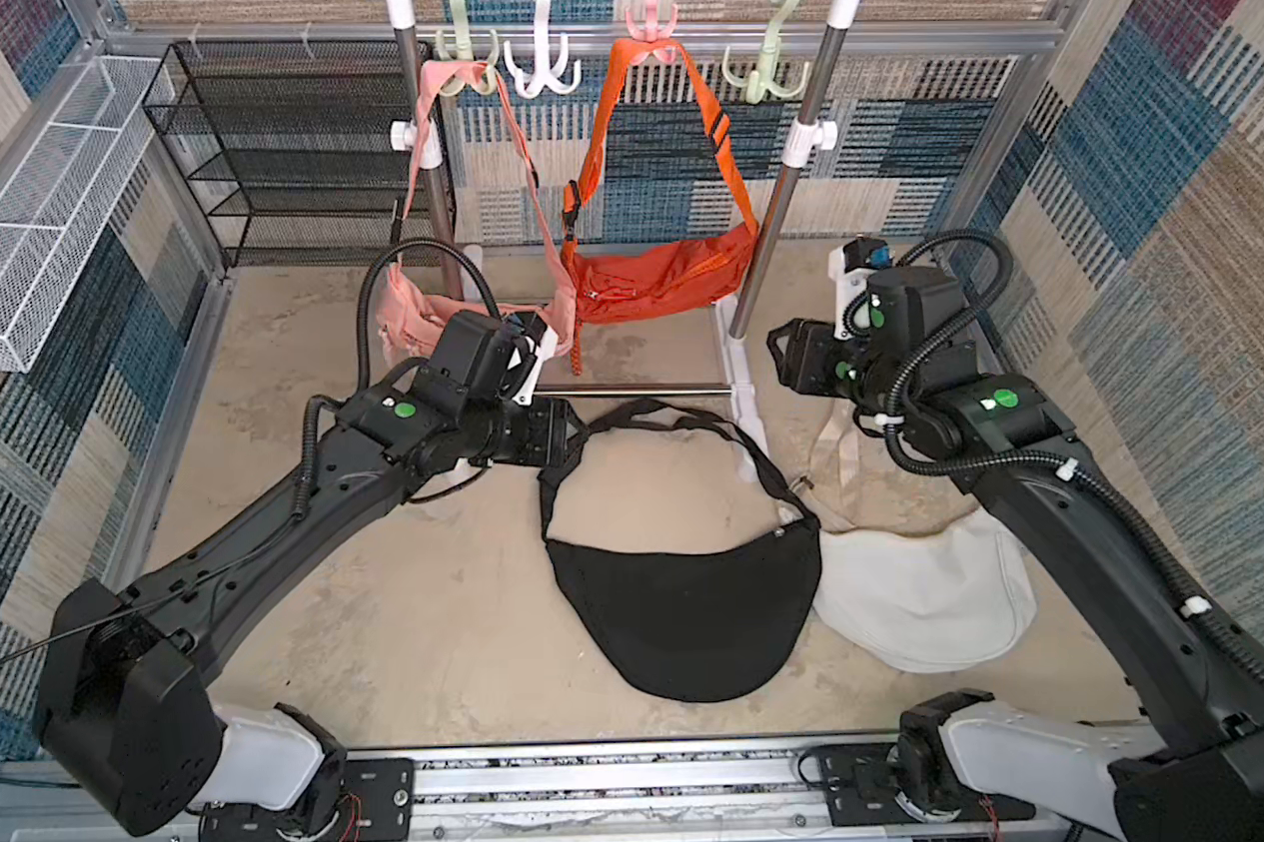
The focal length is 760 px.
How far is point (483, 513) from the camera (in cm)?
93.6
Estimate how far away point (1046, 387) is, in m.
1.022
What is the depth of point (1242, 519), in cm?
73.2
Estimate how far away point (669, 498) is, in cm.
94.4
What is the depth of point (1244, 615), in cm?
73.3
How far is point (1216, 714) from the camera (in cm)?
39.8
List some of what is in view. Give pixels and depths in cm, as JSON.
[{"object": "black crossbody bag", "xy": [697, 624], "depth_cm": 82.9}, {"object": "black mesh shelf rack", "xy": [307, 131], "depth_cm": 109.2}]
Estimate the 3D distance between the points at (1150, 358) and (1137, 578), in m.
0.524
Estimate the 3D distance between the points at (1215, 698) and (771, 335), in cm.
43.1
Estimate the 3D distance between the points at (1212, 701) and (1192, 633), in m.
0.034
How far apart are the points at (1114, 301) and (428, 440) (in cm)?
83.2
